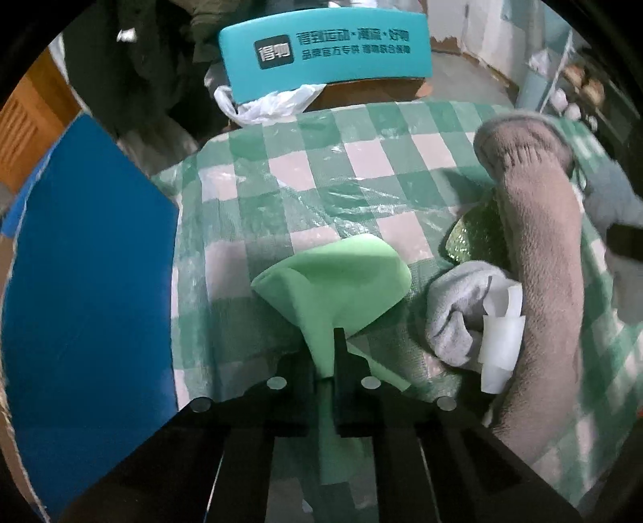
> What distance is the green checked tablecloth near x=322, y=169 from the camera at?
Roughly 16.8 cm from the viewpoint.
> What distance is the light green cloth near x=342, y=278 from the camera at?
Roughly 13.6 cm from the viewpoint.
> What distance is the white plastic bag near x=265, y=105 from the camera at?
Roughly 30.0 cm from the viewpoint.
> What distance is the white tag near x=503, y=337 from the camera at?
Roughly 7.8 cm from the viewpoint.
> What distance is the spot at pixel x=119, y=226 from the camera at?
Roughly 9.9 cm from the viewpoint.
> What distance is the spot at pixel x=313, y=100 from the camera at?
Roughly 31.5 cm from the viewpoint.
